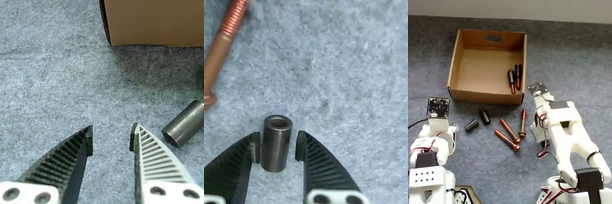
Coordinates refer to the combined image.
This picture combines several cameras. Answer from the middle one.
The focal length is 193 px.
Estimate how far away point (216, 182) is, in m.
0.082
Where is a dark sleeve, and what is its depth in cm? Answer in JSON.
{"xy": [276, 153], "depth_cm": 11.2}
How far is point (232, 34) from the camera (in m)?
0.100
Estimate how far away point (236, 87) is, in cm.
11.9
